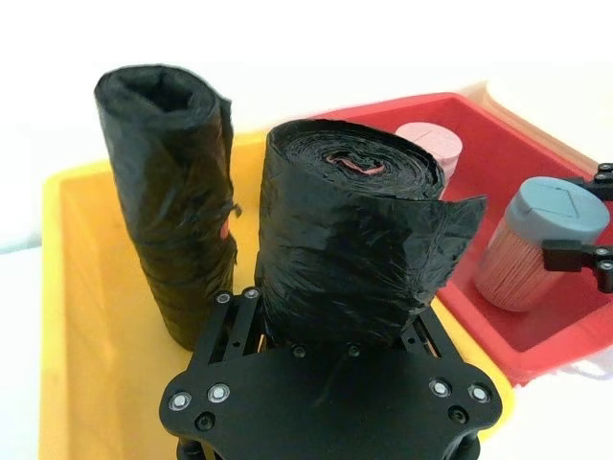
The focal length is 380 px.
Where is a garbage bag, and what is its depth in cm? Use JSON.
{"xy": [165, 120], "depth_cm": 13.5}
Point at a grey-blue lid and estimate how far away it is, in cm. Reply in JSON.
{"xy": [550, 208], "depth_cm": 21.9}
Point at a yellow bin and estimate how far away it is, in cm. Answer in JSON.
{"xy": [111, 356], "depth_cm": 23.1}
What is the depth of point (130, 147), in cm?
13.9
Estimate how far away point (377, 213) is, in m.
0.086
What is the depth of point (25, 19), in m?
0.197
